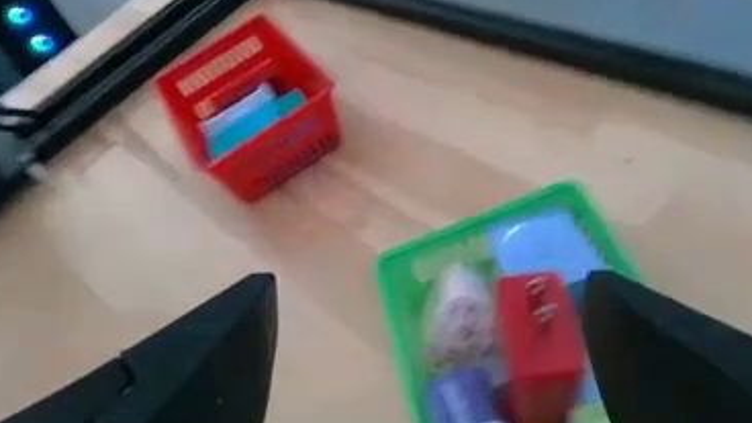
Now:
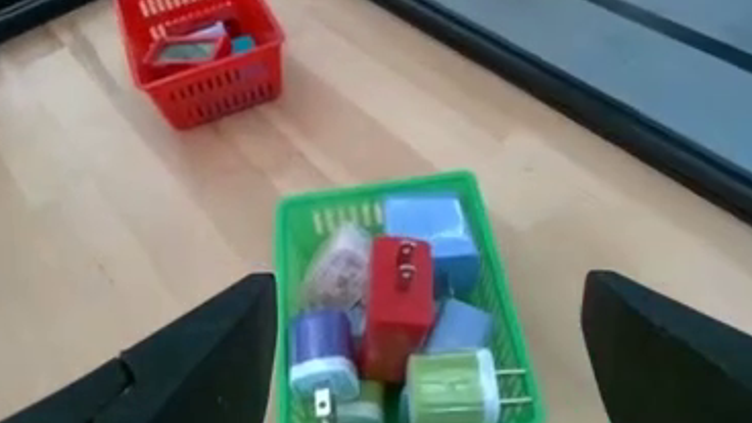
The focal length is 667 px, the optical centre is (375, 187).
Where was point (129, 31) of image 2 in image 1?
[175, 114]
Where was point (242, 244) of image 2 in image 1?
[345, 312]
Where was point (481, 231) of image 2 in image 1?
[608, 244]
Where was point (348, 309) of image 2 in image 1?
[480, 362]
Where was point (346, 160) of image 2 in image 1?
[428, 194]
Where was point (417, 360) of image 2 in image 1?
[584, 413]
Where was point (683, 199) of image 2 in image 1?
out of view
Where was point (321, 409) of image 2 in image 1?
out of view
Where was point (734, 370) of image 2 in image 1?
on the gripper
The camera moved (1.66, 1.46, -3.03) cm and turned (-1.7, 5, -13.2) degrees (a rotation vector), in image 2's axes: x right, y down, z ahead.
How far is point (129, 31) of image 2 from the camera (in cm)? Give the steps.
In image 1: (175, 114)
Lens distortion: small
Without the rotation = (175, 114) rotated by (1.7, -5, 13.2) degrees = (134, 39)
Shift in y = 39 - 31 = 8 px, too small to triangulate
Depth by eye ≈ 53.1 cm
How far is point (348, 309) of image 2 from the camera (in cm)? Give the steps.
In image 1: (480, 362)
Lens distortion: small
Without the rotation = (480, 362) rotated by (1.7, -5, 13.2) degrees = (381, 352)
Shift in y = 352 - 309 = 43 px
Pixels from centre = 352 - 187 = 165 px
Depth = (focal length * move down - pixels from centre * move ahead) / shift = (667 * 1.46 - 165 * (-3.03)) / 43 = (973.82 - (-499.95)) / 43 = 1473.77 / 43 = 34.3 cm
